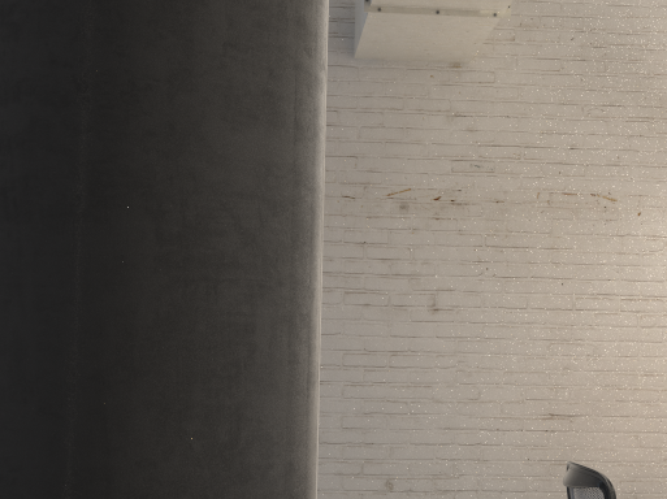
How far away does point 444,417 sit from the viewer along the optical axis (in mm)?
5710

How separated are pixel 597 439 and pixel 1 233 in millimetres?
4940

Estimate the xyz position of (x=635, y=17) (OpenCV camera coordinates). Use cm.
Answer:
(157, -121, 597)

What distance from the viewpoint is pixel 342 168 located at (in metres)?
5.80

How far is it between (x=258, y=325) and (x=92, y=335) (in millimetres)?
184

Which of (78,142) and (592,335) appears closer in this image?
(78,142)

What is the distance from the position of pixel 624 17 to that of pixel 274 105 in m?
5.03

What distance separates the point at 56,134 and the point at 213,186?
0.17m

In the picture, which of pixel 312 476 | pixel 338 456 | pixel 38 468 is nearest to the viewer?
pixel 38 468

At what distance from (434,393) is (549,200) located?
3.74 ft

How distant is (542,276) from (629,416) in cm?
83

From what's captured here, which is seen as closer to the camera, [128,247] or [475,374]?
[128,247]

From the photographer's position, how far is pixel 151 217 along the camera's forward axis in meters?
1.21

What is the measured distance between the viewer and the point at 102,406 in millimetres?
1181

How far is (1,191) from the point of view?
1.21 m

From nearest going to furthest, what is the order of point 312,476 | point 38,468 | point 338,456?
point 38,468 → point 312,476 → point 338,456

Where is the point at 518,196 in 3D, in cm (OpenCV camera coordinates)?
(94, -27, 584)

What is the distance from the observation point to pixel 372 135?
5.82 meters

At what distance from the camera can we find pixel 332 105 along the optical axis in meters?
5.83

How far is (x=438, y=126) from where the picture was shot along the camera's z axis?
5.85m

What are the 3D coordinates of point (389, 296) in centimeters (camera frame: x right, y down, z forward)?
(28, 24, 575)

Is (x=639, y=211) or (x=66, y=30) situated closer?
(x=66, y=30)

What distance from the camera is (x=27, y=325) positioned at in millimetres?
1186
